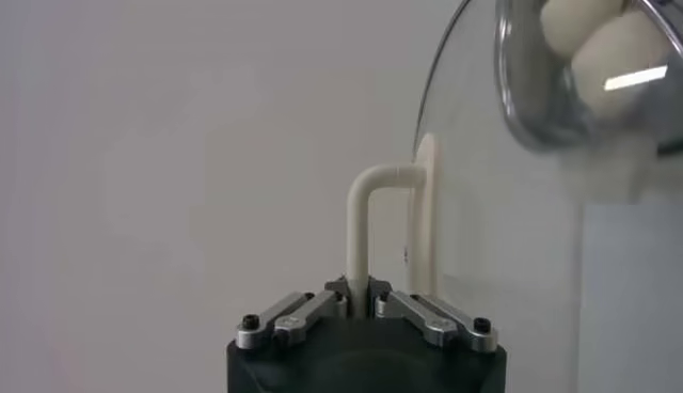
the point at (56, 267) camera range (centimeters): 60.5
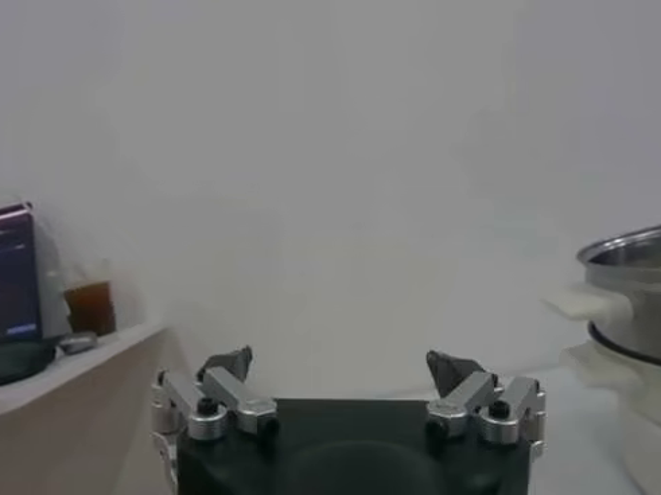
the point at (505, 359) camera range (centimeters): 72.2
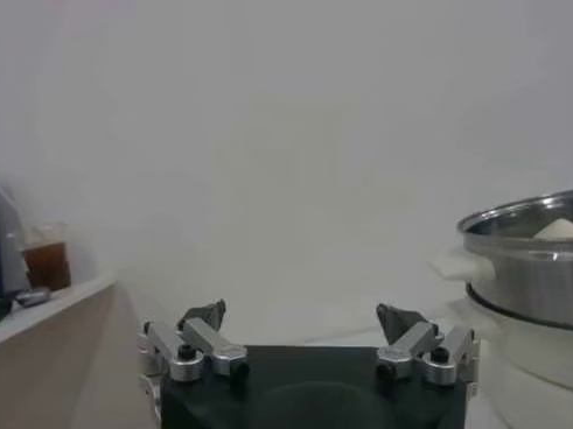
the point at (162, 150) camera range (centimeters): 72.9
